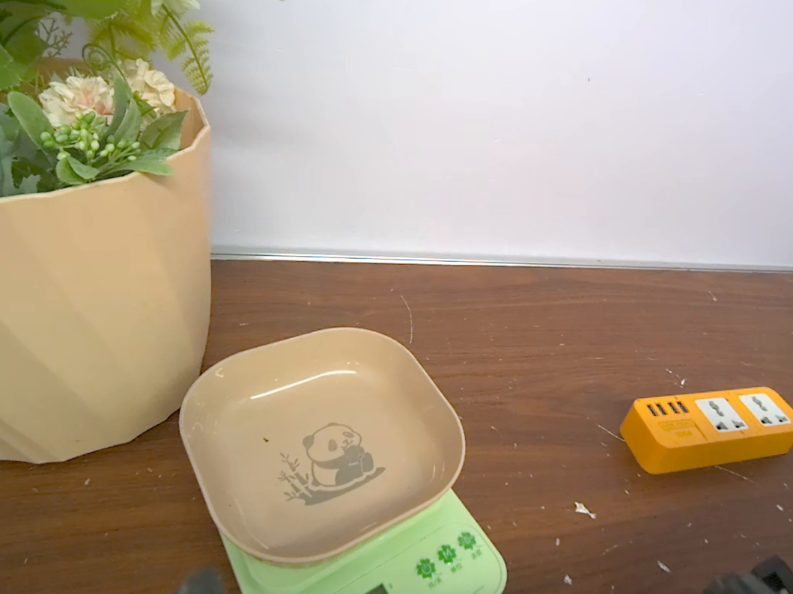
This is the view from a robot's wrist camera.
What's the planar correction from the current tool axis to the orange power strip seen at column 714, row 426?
204 millimetres to the right / 187 millimetres down
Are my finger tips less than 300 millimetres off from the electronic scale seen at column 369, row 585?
Yep
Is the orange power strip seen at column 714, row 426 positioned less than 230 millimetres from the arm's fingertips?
Nope
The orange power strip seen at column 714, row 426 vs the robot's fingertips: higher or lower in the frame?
Higher
